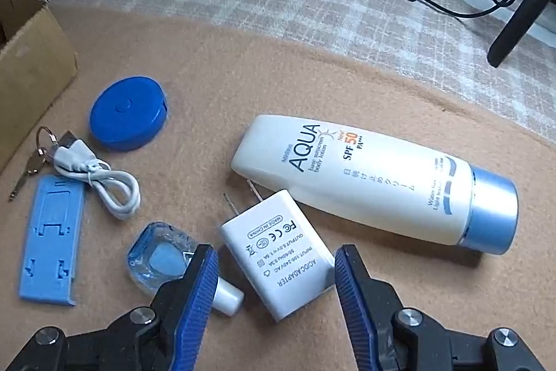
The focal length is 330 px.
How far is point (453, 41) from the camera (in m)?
0.227
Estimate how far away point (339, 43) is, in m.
0.223
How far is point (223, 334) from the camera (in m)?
0.136
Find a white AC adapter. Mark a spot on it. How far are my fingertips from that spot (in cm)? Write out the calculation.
Where the fingertips would meet: pixel (278, 259), depth ≈ 12.9 cm
White AC adapter: pixel (280, 254), depth ≈ 13.1 cm
Forward = object depth − fingertip depth = 13.1 − 12.9 = 0.2 cm
Right of the fingertips ≈ 0.1 cm
Down from the fingertips ≈ -0.2 cm
Distance = √(forward² + right² + down²) = √(0.2² + 0.1² + (-0.2)²) = 0.3 cm
